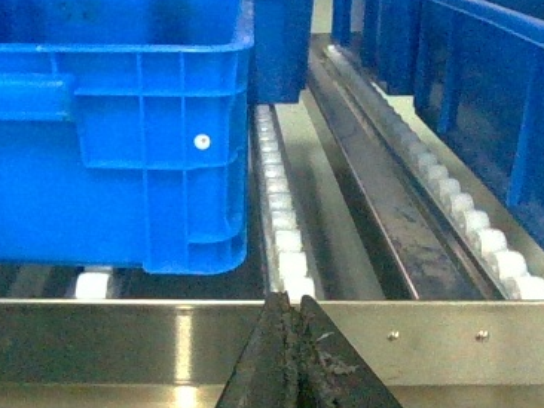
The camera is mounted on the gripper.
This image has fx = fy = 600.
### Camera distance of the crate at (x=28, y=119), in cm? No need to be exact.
35 cm

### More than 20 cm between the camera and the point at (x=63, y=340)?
Yes

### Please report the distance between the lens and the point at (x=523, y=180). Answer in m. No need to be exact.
0.53 m

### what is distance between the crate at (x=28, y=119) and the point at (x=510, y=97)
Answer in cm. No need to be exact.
42 cm

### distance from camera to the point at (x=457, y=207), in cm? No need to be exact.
58 cm

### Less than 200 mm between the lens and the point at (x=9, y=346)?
No

